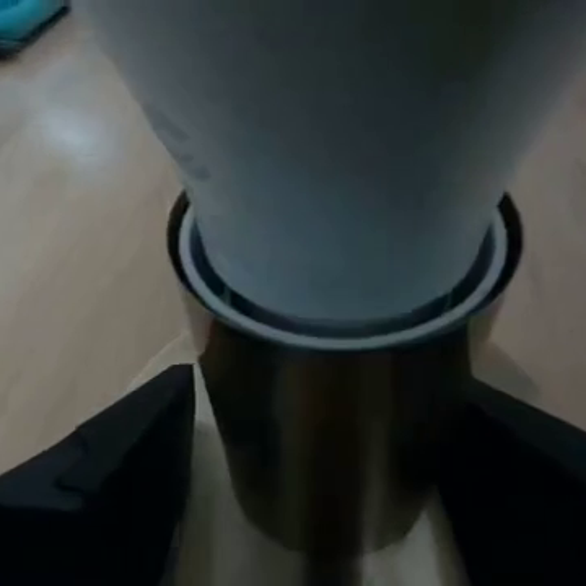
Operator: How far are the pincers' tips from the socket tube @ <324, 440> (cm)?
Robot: The distance separating the socket tube @ <324, 440> from the fingertips is 3.2 centimeters.
